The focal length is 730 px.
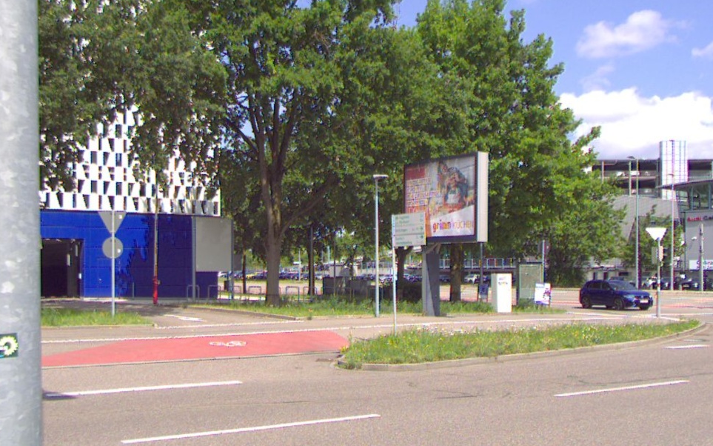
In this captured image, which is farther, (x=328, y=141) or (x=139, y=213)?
(x=139, y=213)

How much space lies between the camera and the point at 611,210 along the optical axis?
79.5 metres

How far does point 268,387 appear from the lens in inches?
381

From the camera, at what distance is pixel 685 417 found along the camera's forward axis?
7.83m

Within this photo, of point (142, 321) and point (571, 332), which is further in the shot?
point (142, 321)

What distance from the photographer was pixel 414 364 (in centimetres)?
1317

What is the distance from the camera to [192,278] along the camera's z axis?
4178 centimetres

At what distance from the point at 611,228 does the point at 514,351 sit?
70495mm

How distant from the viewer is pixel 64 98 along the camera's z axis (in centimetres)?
1965

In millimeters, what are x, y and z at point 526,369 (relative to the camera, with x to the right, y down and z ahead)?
(2776, 2344, 12415)

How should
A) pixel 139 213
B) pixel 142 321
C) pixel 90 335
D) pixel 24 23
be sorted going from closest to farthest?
pixel 24 23, pixel 90 335, pixel 142 321, pixel 139 213

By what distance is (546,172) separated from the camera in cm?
3441

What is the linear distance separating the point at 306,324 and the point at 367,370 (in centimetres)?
795

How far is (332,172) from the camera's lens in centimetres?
3177

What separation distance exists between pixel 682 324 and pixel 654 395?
48.8 feet

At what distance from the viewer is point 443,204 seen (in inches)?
1008

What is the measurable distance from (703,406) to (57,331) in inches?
541

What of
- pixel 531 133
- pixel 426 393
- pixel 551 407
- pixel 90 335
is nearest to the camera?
pixel 551 407

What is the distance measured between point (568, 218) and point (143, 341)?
67.0 metres

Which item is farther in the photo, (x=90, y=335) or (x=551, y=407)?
(x=90, y=335)

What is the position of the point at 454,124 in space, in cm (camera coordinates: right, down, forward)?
(387, -384, 3080)

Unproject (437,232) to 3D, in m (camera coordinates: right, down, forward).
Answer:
(2.71, 0.33, 25.57)

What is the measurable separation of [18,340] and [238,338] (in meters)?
4.92
